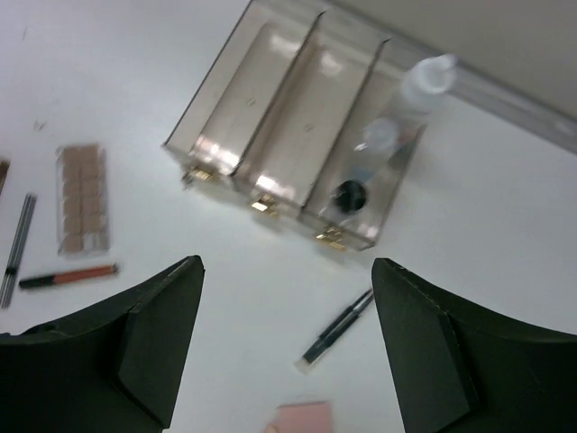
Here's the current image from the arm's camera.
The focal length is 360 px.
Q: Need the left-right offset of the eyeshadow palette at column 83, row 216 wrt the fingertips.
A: Left 23.1cm
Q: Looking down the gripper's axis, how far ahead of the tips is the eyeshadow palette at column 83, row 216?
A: Approximately 17.8cm
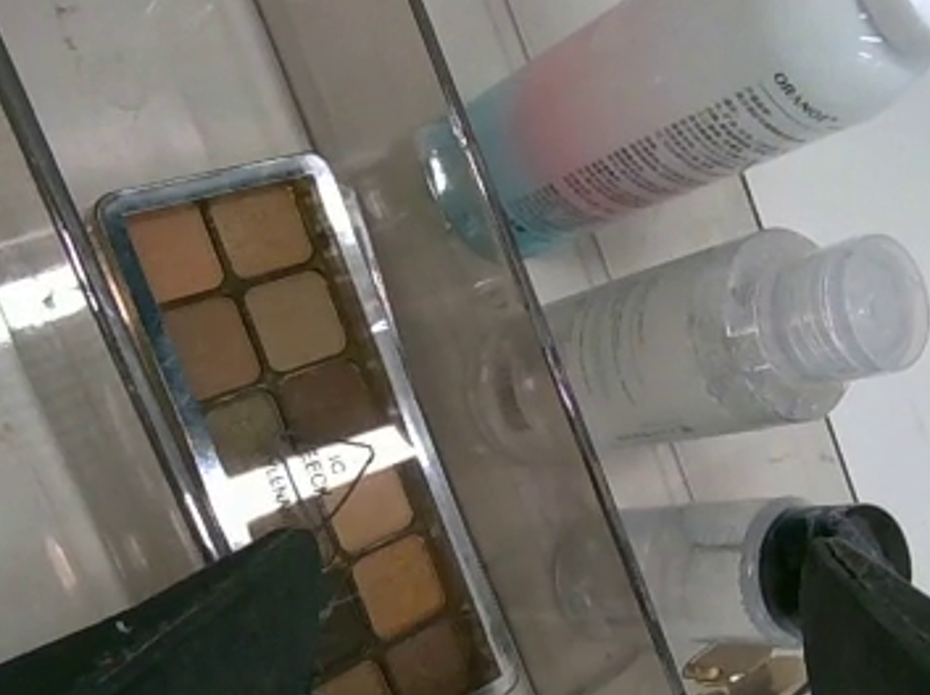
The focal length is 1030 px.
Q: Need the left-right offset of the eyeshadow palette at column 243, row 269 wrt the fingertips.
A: Left 6.9cm
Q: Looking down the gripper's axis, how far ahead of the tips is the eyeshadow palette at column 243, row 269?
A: Approximately 8.3cm
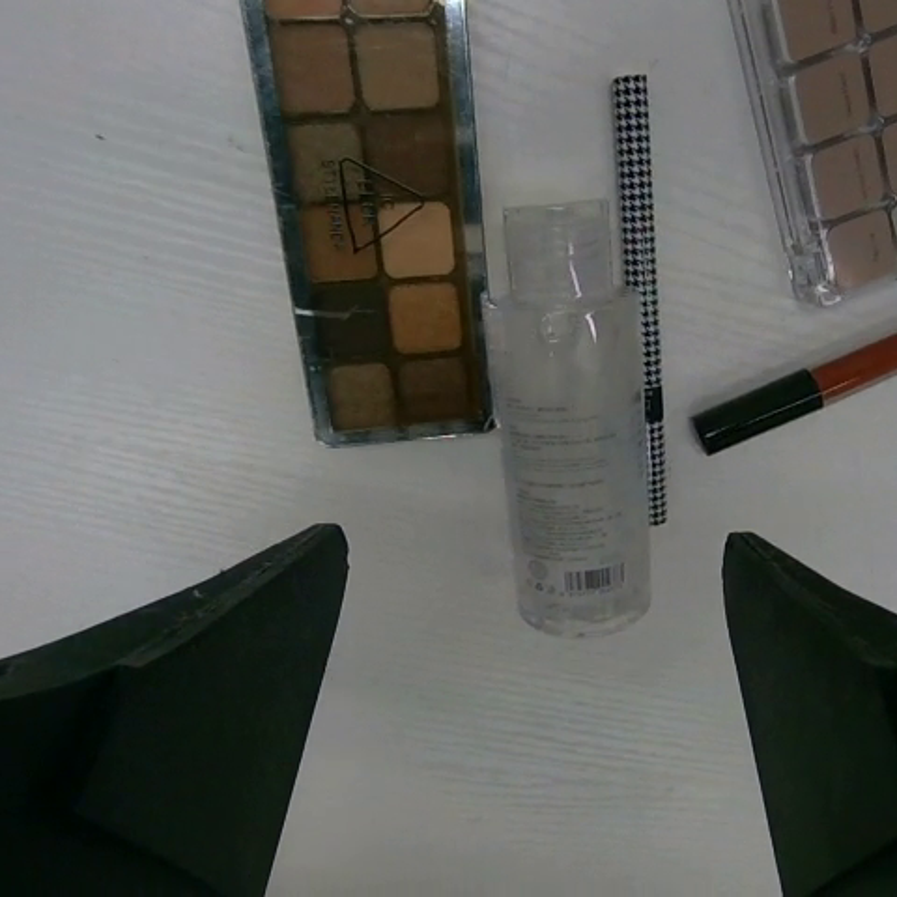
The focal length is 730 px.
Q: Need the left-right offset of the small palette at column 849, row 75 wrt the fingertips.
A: Right 8.2cm
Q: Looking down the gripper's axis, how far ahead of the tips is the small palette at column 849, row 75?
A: Approximately 11.8cm
